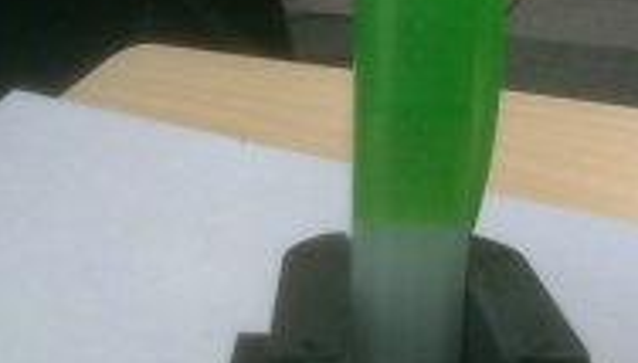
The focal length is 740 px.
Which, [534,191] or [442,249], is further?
[534,191]

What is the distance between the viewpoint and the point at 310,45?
6.125 feet

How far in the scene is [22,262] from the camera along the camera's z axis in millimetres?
345

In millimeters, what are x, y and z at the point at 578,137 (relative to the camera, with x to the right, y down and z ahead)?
(124, -20, 351)

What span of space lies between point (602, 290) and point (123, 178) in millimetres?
239

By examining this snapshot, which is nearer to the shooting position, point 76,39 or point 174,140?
point 174,140

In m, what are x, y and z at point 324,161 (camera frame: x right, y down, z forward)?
(0.003, -0.009, 0.353)

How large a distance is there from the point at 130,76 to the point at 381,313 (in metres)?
0.455

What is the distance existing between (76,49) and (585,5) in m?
1.169

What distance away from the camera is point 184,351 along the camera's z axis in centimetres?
27.8

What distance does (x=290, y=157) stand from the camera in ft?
1.186

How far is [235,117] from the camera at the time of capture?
43.8 centimetres

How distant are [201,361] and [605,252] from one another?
0.509ft

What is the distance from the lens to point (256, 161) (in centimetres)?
36.6

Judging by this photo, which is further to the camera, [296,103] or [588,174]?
[296,103]

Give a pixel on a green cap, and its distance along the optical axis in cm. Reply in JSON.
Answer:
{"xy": [425, 55], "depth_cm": 7.7}

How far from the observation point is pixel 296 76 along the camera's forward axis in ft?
1.507

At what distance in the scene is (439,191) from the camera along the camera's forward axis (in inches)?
3.16
